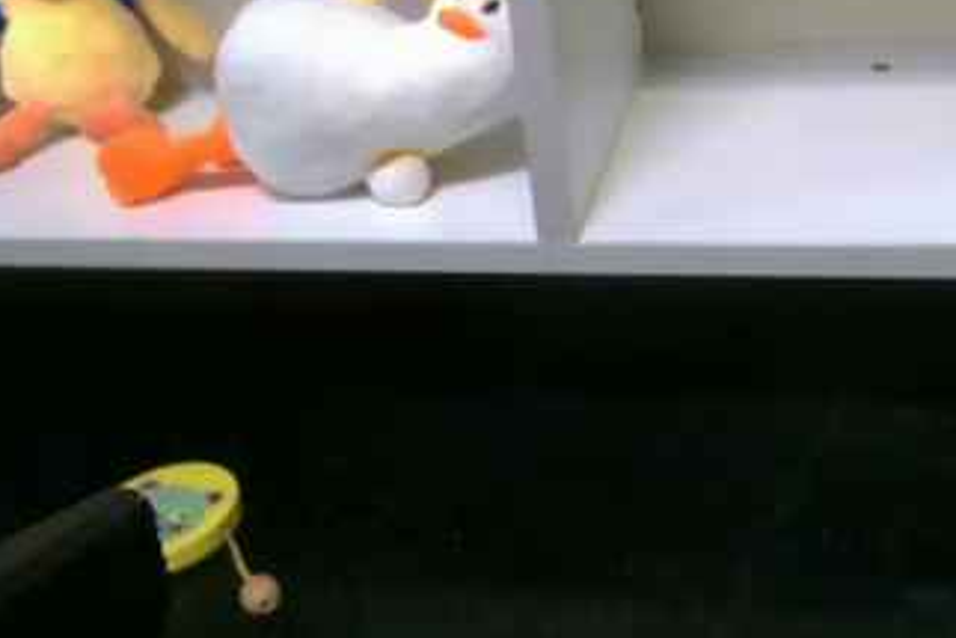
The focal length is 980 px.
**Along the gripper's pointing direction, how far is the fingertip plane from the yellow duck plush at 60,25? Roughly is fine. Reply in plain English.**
13 inches.

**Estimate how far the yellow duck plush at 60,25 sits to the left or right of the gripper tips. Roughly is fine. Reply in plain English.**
About 10 inches left, I think.

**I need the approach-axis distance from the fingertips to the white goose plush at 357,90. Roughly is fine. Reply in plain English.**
I'd say 9 inches.

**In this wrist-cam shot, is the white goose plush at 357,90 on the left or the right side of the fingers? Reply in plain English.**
Left, no doubt.

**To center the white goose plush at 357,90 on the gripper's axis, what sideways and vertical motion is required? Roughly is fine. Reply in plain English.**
Shift 4 inches left and 2 inches down.

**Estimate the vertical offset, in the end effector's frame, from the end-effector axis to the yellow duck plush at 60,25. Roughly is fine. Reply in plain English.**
You'd move 2 inches down.

